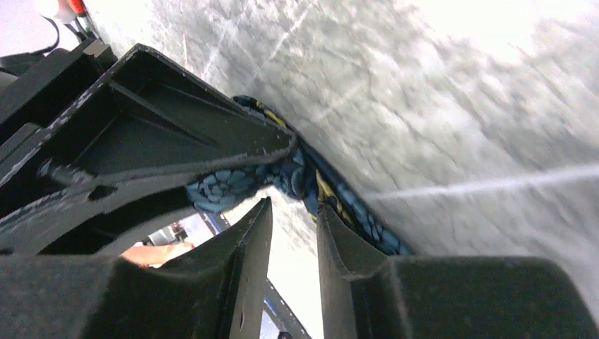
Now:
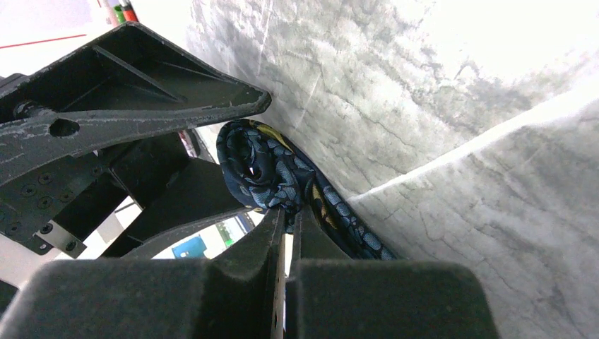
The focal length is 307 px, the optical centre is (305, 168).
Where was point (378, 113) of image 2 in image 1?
[433, 133]
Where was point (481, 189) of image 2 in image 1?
[529, 212]
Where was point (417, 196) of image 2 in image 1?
[454, 207]
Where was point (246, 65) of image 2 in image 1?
[252, 46]
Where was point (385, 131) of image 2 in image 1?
[436, 148]
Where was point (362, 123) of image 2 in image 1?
[409, 137]
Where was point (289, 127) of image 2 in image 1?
[302, 119]
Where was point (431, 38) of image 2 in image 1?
[525, 86]
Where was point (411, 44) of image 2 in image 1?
[499, 86]
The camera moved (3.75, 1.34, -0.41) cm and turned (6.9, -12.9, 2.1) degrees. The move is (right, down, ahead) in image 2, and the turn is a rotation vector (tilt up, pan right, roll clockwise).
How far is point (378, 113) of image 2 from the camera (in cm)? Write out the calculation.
Same point in image 1: (433, 133)
Lens distortion: small
Without the rotation = (433, 133) rotated by (-6.9, 12.9, -2.1) degrees = (522, 161)
Disparity in x = 522 − 378 = 144 px
Pixels from centre = 522 − 305 = 217 px
Depth = (focal length × move right − pixels from centre × move ahead) / disparity = (307 × 3.75 − 217 × (-0.41)) / 144 = (1151.25 − (-88.97)) / 144 = 1240.22 / 144 = 8.6 cm
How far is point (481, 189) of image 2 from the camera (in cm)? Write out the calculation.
Same point in image 1: (529, 212)
Lens distortion: small
Without the rotation = (529, 212) rotated by (-6.9, 12.9, -2.1) degrees = (670, 254)
Disparity in x = 670 − 481 = 189 px
Pixels from centre = 670 − 305 = 365 px
Depth = (focal length × move right − pixels from centre × move ahead) / disparity = (307 × 3.75 − 365 × (-0.41)) / 189 = (1151.25 − (-149.65)) / 189 = 1300.9 / 189 = 6.9 cm
